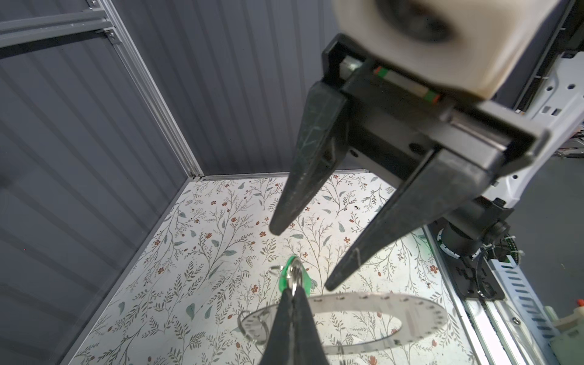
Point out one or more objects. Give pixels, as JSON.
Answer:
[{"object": "keyring", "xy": [417, 315]}, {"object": "bright-green tag", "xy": [286, 277]}]

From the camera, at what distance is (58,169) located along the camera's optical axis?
41.0 centimetres

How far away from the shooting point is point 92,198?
1.536 ft

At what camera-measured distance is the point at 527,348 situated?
30.6cm

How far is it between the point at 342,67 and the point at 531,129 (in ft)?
0.266

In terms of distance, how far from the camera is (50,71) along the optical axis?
1.320ft

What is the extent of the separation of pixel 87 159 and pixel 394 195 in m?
0.628

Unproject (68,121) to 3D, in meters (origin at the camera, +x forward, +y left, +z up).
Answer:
(0.428, 0.469, 0.119)

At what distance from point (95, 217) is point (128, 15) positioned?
0.462m

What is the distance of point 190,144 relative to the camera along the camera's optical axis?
2.394 feet

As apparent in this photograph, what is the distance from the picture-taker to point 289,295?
0.086 m

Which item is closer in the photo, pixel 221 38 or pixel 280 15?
pixel 280 15

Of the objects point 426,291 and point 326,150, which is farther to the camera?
point 426,291

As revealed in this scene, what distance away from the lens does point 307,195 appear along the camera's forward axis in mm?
122

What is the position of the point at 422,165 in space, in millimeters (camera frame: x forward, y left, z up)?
(89, -56, 7)

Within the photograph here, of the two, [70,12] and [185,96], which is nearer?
[70,12]

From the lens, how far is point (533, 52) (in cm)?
47.2

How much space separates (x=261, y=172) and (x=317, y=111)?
683 mm
